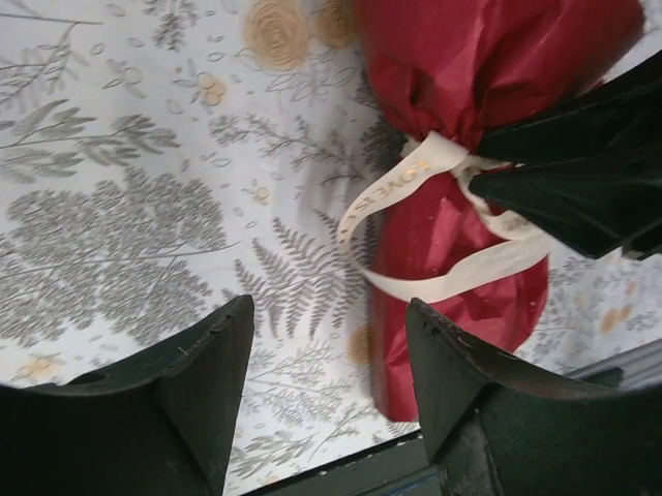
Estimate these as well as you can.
If the arm reached for the image centre instead of the red paper at (458, 69), which way would it need to shift to reach the red paper at (458, 69), right or left?
Right
Which edge of the photo, right or left, is the red paper at (458, 69) farther from?
Left
